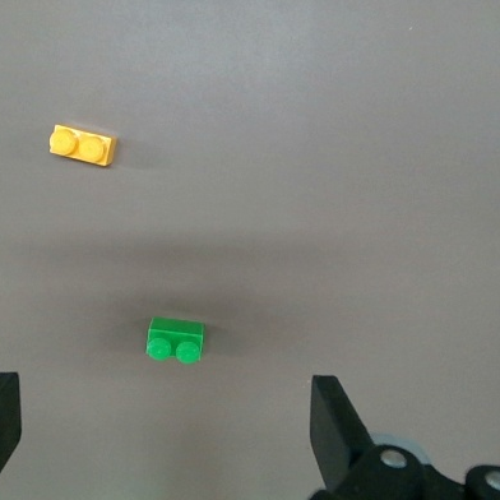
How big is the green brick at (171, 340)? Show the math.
Actual size ≈ 6.0 cm
Opposite edges: (148, 337), (202, 344)
Apparent size = √((202 − 148)² + (344 − 337)²) = 54 px
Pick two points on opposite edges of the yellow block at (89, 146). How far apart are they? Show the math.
Actual size ≈ 6.8 cm
Opposite edges: (50, 138), (113, 152)
Apparent size = √((113 − 50)² + (152 − 138)²) = 65 px
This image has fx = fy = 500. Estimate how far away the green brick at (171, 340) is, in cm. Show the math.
Depth = focal length × actual size ÷ apparent size = 500 × 6.0 ÷ 54 = 55.6 cm
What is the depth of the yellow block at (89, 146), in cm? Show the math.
Depth = focal length × actual size ÷ apparent size = 500 × 6.8 ÷ 65 = 52.3 cm
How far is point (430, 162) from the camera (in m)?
0.568
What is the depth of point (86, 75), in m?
0.556
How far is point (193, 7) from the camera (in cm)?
54.5
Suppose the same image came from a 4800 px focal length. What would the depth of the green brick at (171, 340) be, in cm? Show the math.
Depth = focal length × actual size ÷ apparent size = 4800 × 6.0 ÷ 54 = 533.3 cm
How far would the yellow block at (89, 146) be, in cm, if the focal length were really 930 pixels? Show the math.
Depth = focal length × actual size ÷ apparent size = 930 × 6.8 ÷ 65 = 97.3 cm
